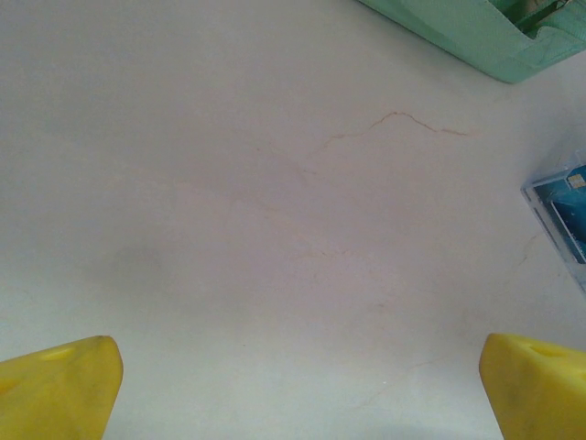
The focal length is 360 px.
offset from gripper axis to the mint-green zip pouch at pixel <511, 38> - right 5.4 inches; up 3.0 inches
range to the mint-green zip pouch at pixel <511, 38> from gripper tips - 9.6 inches
